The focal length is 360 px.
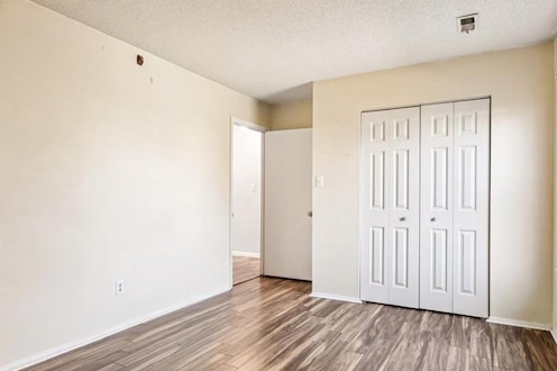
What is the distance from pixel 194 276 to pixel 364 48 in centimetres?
282

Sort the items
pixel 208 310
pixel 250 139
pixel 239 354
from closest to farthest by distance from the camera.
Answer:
1. pixel 239 354
2. pixel 208 310
3. pixel 250 139

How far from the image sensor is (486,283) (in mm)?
3148

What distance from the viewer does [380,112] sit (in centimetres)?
374

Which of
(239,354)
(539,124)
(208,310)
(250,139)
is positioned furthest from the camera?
(250,139)

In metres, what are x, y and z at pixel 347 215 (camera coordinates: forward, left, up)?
(3.88, -0.77, -0.33)

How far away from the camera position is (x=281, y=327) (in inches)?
119

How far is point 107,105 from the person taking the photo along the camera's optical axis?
302 centimetres

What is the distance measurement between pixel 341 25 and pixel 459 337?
2.63m

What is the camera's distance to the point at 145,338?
2.85m

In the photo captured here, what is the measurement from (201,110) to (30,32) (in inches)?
66.0

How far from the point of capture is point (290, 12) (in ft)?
8.46

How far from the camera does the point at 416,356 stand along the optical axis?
2.42 m

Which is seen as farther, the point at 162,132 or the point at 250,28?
the point at 162,132

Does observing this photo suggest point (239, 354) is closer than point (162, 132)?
Yes

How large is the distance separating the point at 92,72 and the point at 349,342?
2928 millimetres

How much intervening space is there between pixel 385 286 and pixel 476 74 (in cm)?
223

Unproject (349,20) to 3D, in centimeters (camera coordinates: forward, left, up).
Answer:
(266, -53, 121)

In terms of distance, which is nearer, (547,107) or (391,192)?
(547,107)

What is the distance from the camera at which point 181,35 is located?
299 cm

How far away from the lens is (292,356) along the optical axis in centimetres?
246

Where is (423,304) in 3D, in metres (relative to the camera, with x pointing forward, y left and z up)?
(3.42, -1.45, -1.18)

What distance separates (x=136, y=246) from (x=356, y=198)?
223 cm
